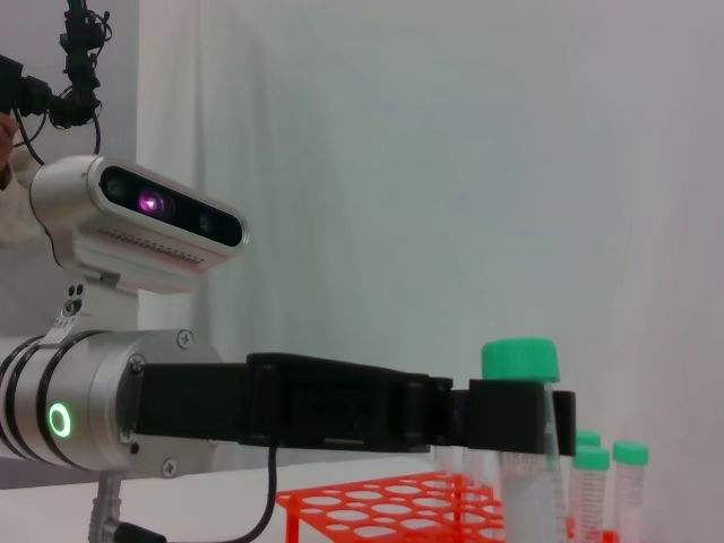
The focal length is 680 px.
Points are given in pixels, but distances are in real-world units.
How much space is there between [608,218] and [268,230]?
56.3 cm

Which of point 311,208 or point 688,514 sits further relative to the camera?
point 311,208

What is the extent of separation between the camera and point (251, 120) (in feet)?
3.585

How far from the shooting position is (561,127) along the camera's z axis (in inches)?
25.54

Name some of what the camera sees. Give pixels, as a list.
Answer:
- green cap [522,359]

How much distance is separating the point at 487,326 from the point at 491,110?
22.5 cm

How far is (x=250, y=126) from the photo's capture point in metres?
1.095

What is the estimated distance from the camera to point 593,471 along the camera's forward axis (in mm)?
419

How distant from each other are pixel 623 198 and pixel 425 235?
0.241 m

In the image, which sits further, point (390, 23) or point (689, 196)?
point (390, 23)

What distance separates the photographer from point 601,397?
0.602m

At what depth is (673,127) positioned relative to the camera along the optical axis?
1.858ft

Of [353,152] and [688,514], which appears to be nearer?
[688,514]

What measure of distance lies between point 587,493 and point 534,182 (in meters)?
0.335

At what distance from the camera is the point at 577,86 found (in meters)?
0.639

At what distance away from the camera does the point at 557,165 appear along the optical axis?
65.0 cm

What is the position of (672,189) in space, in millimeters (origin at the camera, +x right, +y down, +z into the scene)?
(247, -68, 564)

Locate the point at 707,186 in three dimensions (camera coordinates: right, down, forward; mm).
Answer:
(264, -68, 542)
